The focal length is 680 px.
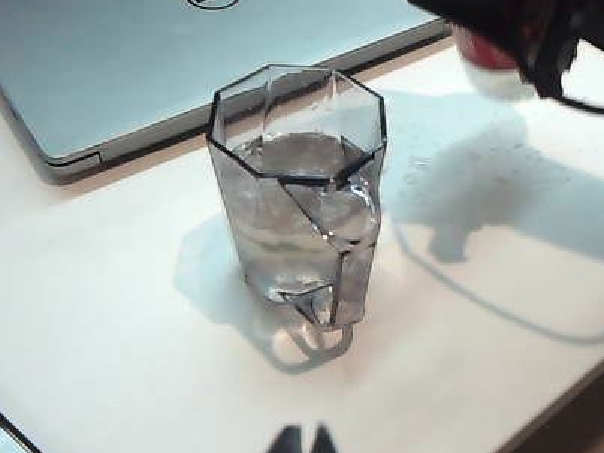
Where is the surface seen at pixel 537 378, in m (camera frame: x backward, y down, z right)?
(-0.323, 0.073, 0.113)

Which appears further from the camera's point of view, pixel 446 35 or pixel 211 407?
pixel 446 35

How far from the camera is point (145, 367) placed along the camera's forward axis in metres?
0.331

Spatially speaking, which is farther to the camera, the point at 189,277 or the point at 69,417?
the point at 189,277

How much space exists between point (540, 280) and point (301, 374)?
14.0cm

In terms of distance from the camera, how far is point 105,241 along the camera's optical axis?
381 millimetres

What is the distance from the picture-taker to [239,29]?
47.9 cm

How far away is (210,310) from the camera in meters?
0.352

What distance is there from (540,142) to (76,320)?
0.974 ft

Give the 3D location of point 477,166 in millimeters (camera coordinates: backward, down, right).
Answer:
(-419, -38, 111)

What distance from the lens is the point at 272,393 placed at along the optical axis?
32.1cm

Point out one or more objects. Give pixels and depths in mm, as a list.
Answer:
- mug [301,193]: 270 mm

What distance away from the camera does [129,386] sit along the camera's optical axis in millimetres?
325

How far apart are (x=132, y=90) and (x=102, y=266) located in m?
0.123

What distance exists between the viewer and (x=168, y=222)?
0.390 metres

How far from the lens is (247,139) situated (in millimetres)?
330

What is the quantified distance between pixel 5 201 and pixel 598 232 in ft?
1.109

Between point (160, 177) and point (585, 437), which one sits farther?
point (585, 437)
